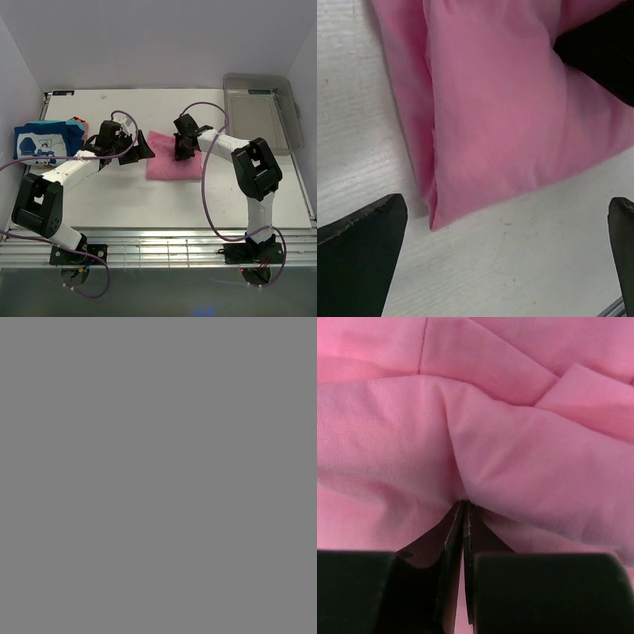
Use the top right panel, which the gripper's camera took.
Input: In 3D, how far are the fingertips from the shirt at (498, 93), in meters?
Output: 0.101
